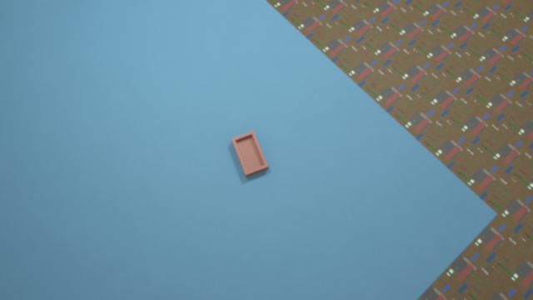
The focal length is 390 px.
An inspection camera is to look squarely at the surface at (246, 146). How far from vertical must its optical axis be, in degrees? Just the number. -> 0
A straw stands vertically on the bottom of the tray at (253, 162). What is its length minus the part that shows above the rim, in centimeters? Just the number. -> 0.8
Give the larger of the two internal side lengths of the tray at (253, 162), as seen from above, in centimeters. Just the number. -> 7.2
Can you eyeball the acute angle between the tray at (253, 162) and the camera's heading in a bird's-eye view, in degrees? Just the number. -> 22
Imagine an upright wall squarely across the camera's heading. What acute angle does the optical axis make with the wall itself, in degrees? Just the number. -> 21
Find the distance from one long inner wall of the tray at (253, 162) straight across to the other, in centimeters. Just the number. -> 3.6
